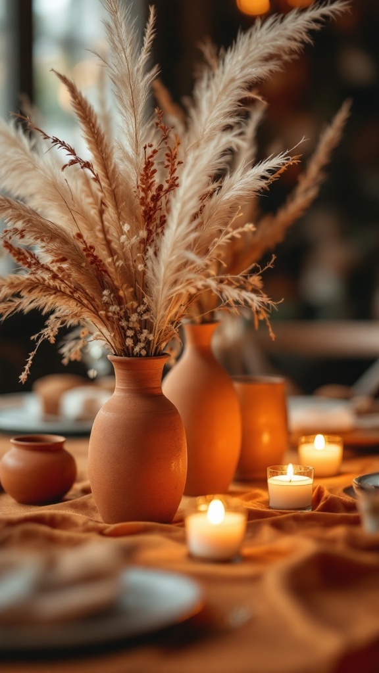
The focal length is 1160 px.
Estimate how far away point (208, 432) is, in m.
1.409
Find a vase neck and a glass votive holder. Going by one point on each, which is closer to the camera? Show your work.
Vase neck: at (139, 372), depth ≈ 128.9 cm
Glass votive holder: at (216, 528), depth ≈ 112.1 cm
Comparison: 112.1 < 128.9
Closer to the camera: glass votive holder
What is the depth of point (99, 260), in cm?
126.3
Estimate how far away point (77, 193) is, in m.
1.314
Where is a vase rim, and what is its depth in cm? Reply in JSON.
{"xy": [137, 357], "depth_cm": 128.2}
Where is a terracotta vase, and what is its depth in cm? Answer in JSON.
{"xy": [206, 413], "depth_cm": 141.3}
